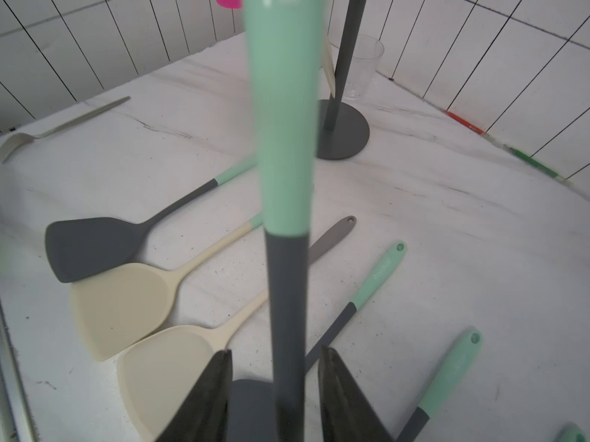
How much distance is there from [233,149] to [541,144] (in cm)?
49.8

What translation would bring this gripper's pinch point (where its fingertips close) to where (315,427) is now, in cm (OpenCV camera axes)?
(2.7, 13.7, 14.9)

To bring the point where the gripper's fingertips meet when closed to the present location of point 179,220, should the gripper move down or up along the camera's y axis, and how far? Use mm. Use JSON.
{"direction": "up", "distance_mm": 52}

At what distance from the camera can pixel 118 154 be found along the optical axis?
0.389 m

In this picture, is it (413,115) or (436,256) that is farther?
(413,115)

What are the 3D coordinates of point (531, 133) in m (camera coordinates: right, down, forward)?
(0.379, -0.131, 0.433)

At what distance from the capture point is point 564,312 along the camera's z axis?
316 millimetres

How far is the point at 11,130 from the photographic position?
0.438 meters

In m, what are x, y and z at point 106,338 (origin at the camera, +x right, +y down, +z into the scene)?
(-0.191, 0.111, 0.235)

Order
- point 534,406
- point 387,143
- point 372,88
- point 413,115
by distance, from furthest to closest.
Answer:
point 372,88 → point 413,115 → point 387,143 → point 534,406

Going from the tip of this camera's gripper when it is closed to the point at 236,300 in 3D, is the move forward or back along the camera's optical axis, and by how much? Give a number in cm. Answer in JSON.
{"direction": "forward", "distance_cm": 20.0}

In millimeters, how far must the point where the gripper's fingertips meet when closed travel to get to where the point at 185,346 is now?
210

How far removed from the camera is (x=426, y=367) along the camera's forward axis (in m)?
0.277

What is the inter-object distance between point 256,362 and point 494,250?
33.3 centimetres

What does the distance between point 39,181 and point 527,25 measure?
2.483ft

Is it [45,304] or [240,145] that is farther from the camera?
[240,145]

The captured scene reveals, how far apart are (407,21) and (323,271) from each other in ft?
1.539

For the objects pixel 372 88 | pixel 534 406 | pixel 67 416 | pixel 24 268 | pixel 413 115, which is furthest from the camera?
pixel 372 88

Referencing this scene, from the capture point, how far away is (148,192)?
357 millimetres

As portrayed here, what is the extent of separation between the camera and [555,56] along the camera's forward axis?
1.226ft

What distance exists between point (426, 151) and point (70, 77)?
69.4 cm

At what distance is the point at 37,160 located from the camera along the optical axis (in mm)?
372

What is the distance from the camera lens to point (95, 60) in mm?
479

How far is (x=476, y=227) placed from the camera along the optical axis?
0.365 meters

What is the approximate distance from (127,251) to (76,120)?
29.7 cm

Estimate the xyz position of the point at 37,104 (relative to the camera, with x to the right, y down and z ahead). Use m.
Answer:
(-0.516, -0.218, 0.451)

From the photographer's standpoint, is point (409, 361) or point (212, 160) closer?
point (409, 361)
